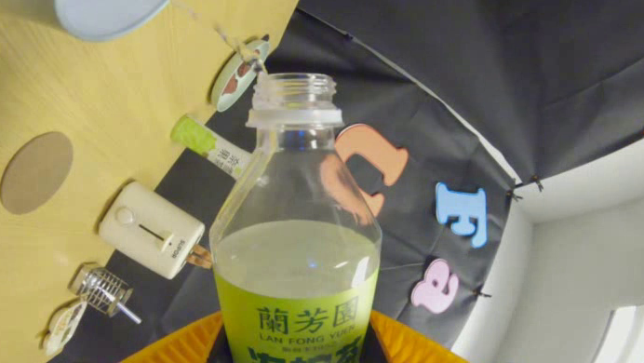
Estimate how far the surface at (x=249, y=17) lies from the surface at (x=73, y=90) in the physical scene.
About 353 millimetres

Tell me how far into the scene the surface at (x=249, y=17) sits, measured from the camera.
About 411 millimetres

In terms of depth, which comes first from the camera: the surface at (x=190, y=47) or the surface at (x=436, y=223)?
The surface at (x=190, y=47)

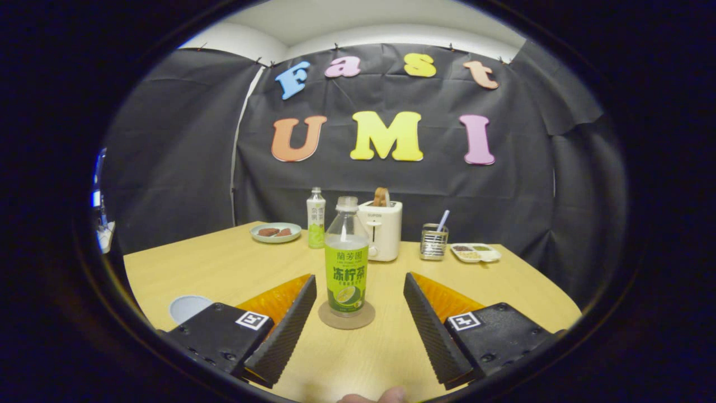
Estimate how far the surface at (x=467, y=282) lies from the round coaster at pixel (x=347, y=316) in the physical scene.
About 262 millimetres

Tell me how far into the scene the juice bottle at pixel (x=347, y=257) sits, measured from the camera.
About 211 millimetres

In terms of depth, which comes first from the camera: the surface at (x=292, y=240) or the round coaster at pixel (x=347, y=316)?
The round coaster at pixel (x=347, y=316)

